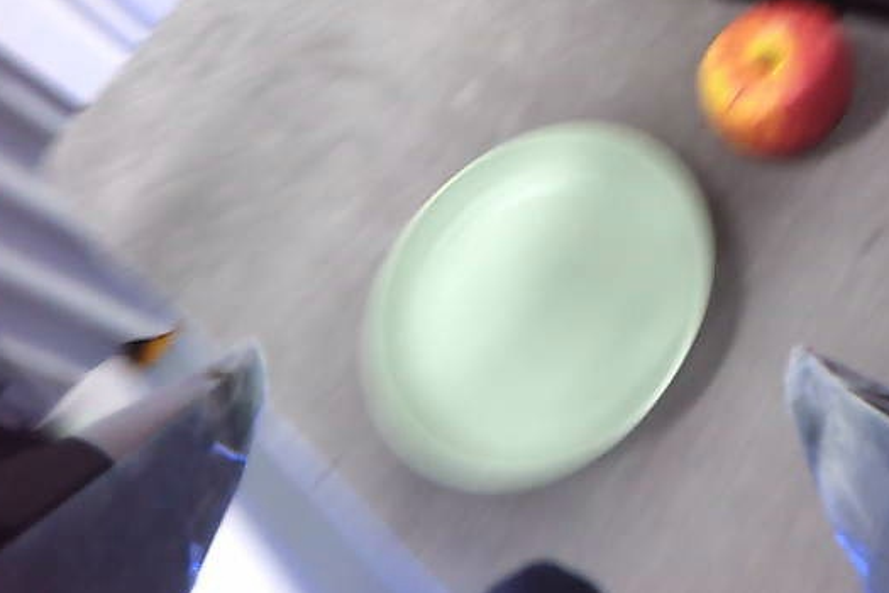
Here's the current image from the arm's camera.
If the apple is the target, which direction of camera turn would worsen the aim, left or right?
left
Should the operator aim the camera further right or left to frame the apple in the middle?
right
